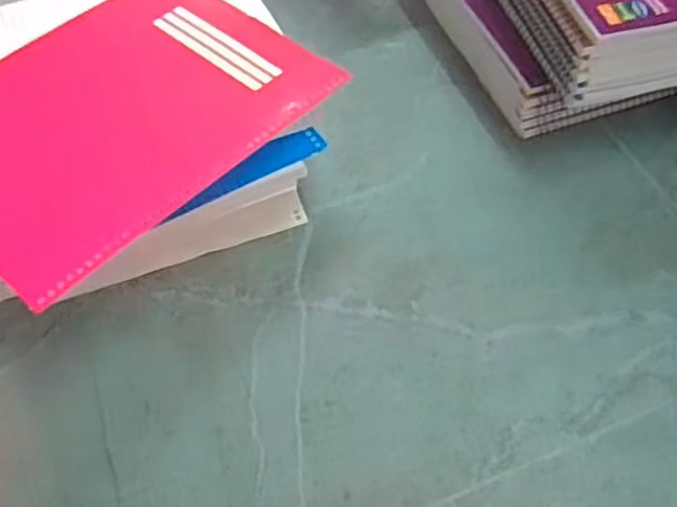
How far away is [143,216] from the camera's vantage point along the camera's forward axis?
0.414 m

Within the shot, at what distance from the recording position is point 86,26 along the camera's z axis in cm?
53.0

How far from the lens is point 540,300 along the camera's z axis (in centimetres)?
46.1

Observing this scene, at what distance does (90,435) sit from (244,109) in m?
0.228

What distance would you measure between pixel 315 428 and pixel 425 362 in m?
0.080

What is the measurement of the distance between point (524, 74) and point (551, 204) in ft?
0.311

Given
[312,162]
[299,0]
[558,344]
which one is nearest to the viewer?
[558,344]

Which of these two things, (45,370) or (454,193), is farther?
(454,193)

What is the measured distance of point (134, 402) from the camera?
43.2 centimetres

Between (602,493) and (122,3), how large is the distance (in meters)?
0.473

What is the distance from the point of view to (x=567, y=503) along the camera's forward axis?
387 millimetres

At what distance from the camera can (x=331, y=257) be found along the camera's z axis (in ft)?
1.600

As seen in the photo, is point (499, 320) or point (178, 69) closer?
point (499, 320)

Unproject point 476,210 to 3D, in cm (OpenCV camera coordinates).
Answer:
(9.8, -3.0, 50.2)

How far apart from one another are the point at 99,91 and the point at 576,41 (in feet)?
1.055

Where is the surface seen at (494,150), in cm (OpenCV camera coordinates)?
(11.8, -7.8, 53.6)

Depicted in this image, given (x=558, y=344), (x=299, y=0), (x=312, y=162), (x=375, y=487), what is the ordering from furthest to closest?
1. (x=299, y=0)
2. (x=312, y=162)
3. (x=558, y=344)
4. (x=375, y=487)

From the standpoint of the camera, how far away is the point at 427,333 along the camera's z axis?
0.450 metres

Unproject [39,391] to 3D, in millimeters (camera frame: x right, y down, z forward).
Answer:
(-186, 86, 436)

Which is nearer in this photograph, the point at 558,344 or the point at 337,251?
the point at 558,344

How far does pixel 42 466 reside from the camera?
41.0 cm

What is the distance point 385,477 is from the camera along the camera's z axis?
398 millimetres

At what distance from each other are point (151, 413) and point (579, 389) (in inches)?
10.27
